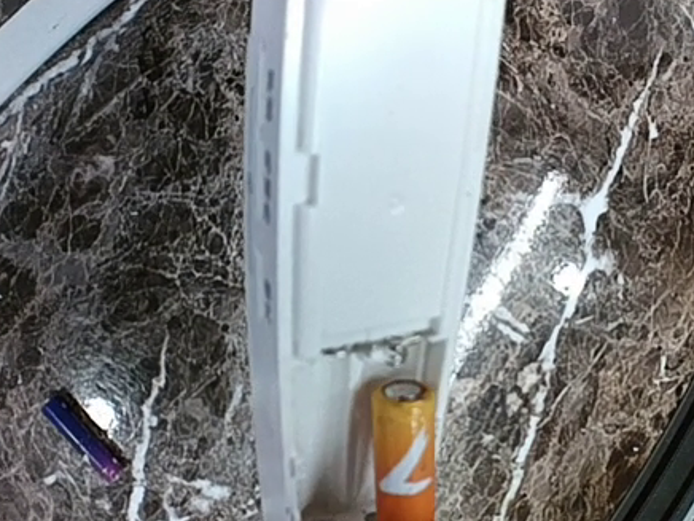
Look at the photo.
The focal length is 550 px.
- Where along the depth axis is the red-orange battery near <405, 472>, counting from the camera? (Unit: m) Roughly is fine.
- Close to 0.08 m.
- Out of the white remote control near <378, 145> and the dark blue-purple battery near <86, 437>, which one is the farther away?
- the dark blue-purple battery
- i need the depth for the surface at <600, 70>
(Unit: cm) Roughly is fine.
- Around 24 cm.
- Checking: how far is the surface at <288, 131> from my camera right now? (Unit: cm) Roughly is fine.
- 6 cm or so.
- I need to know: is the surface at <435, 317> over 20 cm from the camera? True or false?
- False.
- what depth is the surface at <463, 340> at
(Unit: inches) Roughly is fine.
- 9 in.
